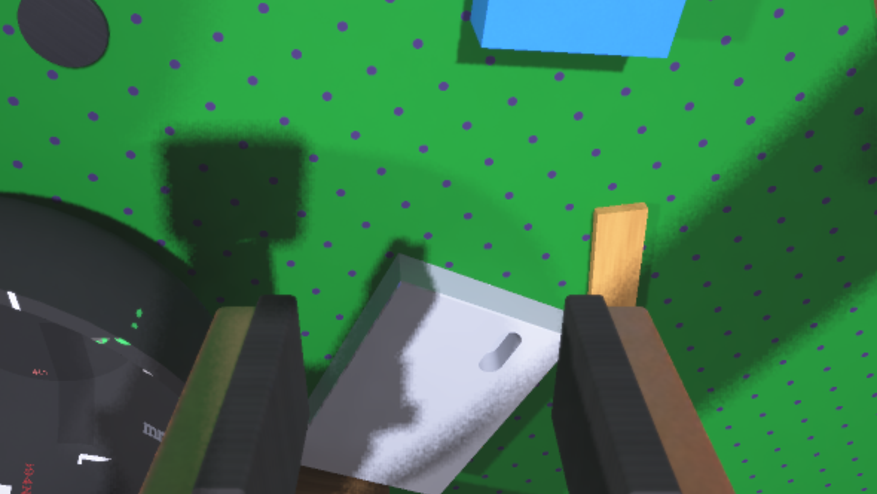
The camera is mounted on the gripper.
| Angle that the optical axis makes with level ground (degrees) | 51 |
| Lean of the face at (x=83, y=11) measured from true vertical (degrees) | 90 |
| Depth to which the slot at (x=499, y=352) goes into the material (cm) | 0.9 |
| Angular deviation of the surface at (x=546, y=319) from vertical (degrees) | 0 |
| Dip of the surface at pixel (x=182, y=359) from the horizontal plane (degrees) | 89 |
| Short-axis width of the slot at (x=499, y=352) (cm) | 0.8 |
